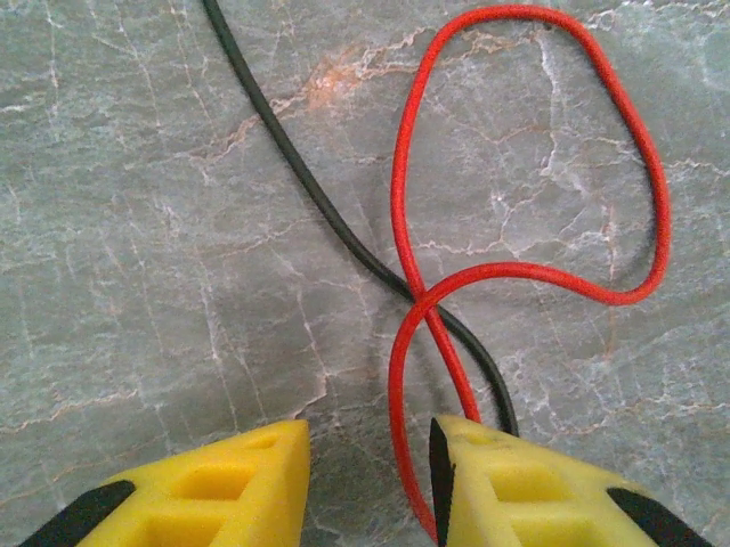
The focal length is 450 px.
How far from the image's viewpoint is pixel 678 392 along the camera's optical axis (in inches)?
4.87

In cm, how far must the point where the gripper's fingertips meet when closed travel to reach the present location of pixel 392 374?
1.8

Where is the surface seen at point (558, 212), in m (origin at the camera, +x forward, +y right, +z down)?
(0.122, 0.054, -0.017)

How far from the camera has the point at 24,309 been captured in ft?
0.311

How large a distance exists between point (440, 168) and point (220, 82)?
0.191 feet

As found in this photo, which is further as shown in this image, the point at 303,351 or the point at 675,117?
the point at 675,117

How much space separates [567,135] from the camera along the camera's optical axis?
0.124m

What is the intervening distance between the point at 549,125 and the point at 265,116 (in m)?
0.077

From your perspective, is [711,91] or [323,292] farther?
[711,91]

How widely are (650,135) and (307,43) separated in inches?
3.99

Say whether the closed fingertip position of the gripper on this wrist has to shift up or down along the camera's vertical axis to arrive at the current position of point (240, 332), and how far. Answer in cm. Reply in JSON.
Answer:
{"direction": "up", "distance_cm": 2.1}

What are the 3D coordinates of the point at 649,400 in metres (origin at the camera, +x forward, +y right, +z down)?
(0.122, 0.080, 0.035)

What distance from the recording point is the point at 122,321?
9.8 cm

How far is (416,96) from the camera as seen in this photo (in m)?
0.115

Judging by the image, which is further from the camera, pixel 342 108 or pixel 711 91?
pixel 711 91

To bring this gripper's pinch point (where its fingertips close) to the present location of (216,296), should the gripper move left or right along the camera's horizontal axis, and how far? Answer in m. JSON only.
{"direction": "left", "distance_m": 0.034}

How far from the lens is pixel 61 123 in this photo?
99 mm

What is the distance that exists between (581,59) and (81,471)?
164 millimetres

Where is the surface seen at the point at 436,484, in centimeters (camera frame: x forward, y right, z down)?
(8.6, 1.5, 4.0)

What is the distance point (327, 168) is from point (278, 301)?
0.114ft

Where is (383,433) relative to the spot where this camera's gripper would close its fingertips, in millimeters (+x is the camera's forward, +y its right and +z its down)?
(13, 5, 3)

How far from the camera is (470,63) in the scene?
0.395ft

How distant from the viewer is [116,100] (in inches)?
4.02

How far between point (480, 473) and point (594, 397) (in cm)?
6.7

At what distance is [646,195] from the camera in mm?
128
